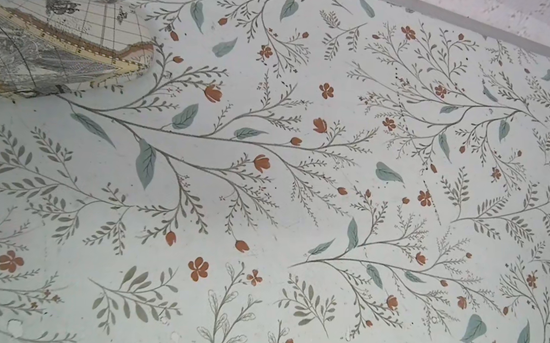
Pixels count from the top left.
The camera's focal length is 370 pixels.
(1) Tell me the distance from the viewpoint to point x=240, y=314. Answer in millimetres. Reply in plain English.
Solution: Point x=240, y=314 has a depth from the camera of 277 millimetres.
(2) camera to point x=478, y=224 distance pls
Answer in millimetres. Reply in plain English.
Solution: Measured from the camera, point x=478, y=224 is 385 millimetres away.
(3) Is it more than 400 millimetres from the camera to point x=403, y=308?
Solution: Nope
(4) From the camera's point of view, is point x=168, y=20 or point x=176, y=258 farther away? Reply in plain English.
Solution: Ranking point x=176, y=258 and point x=168, y=20 by depth, the farther comes out as point x=168, y=20.
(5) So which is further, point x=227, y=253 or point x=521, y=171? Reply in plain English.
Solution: Ranking point x=227, y=253 and point x=521, y=171 by depth, the farther comes out as point x=521, y=171.
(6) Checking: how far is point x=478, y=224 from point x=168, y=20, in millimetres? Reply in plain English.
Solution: The distance from point x=478, y=224 to point x=168, y=20 is 361 millimetres.
